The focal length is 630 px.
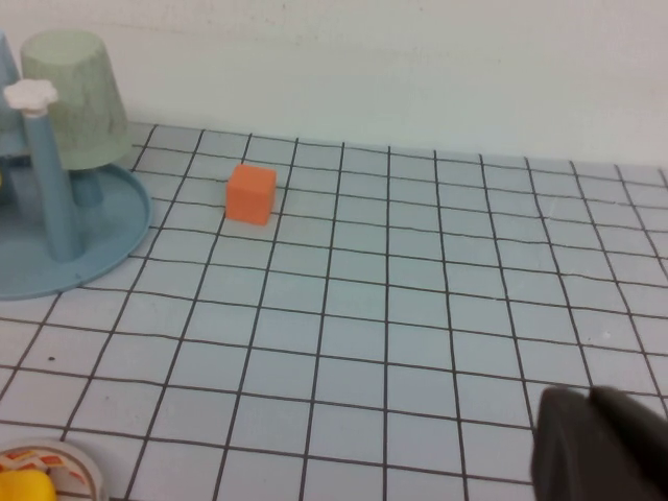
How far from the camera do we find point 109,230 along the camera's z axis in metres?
0.523

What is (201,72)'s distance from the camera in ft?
2.068

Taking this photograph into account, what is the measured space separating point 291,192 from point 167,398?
251mm

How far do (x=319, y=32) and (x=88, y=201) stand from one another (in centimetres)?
26.5

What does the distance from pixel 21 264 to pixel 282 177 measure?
0.805 ft

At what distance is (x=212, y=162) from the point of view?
62.2 centimetres

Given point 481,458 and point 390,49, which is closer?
point 481,458

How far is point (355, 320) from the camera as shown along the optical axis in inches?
19.13

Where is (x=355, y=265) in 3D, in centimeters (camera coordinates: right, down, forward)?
(2.5, 0.7, 53.3)

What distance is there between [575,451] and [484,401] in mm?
369

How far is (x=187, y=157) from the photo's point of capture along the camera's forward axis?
62.3 cm

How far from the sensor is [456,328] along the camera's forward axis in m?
0.493

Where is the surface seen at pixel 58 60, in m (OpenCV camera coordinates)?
(-0.185, -0.138, 0.442)

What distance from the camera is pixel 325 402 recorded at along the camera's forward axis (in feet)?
1.402

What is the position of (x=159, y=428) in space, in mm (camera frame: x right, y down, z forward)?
(-105, 108, 399)

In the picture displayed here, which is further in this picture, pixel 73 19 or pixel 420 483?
pixel 73 19

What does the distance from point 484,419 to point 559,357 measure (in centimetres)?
9.2

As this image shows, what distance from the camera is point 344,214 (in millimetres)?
584

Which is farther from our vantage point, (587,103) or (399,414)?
(587,103)

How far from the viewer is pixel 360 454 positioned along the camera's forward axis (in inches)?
15.79

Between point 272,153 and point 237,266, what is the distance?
0.174m
